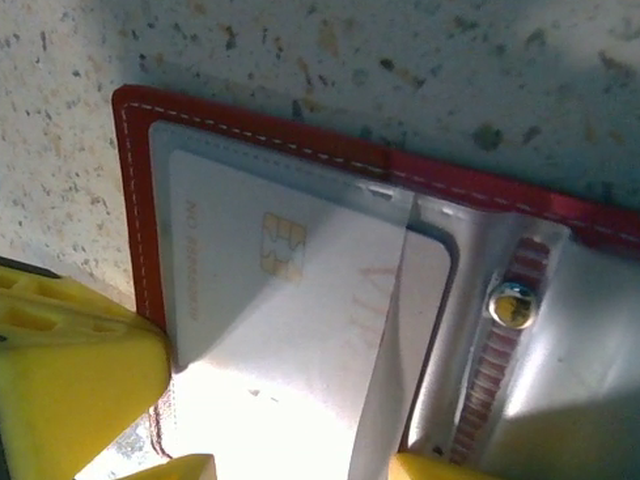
From the camera's view, the hand is located, with respect to the snap stud, on the left.
In camera directions, the pale card at pixel 283,349 must be moved to the snap stud at pixel 513,305 by 0.031 m right, 0.009 m up and 0.028 m back.
